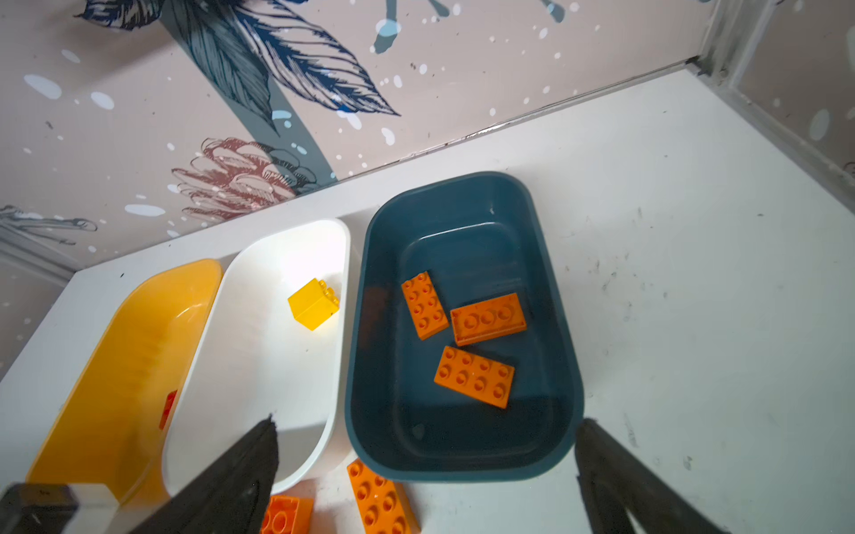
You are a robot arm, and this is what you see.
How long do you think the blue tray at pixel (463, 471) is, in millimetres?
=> About 243 mm
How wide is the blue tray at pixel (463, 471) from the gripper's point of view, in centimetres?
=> About 16.4 cm
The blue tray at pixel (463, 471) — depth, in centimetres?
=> About 17.8 cm
